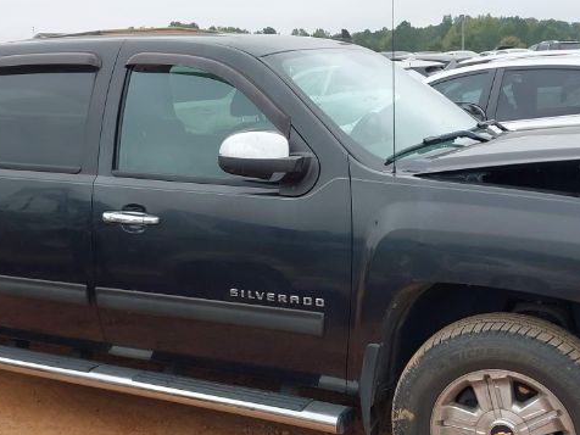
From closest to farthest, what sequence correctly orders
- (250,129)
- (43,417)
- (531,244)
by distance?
(531,244) < (250,129) < (43,417)

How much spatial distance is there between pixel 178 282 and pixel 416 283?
1.02 m

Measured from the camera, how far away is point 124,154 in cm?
366

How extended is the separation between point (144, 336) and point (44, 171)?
2.95 feet

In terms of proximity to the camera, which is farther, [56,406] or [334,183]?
[56,406]

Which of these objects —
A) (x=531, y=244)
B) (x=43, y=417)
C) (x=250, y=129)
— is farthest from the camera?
(x=43, y=417)

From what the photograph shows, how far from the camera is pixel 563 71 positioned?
6.94 meters

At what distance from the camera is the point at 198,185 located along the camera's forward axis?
3449mm

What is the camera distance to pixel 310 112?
333 cm

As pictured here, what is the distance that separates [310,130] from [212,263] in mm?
664

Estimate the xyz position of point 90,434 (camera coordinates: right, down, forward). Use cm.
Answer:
(-97, 105, 397)

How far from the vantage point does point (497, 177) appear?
3.18 m

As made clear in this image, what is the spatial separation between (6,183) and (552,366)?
8.23 ft

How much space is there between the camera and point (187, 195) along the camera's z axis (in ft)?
11.3

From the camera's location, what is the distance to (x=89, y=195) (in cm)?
362

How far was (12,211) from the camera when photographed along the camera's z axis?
379 cm

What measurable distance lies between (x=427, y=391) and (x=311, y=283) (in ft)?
1.94

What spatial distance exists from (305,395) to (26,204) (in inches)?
61.1

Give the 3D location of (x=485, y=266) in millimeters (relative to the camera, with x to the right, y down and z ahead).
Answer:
(683, 171, 2926)

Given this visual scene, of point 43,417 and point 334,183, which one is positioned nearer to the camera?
point 334,183

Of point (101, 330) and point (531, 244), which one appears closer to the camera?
point (531, 244)

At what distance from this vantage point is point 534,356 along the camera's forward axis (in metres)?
2.91

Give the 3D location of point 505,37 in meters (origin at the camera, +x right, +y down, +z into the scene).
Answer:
(6.39, -5.36, 25.18)
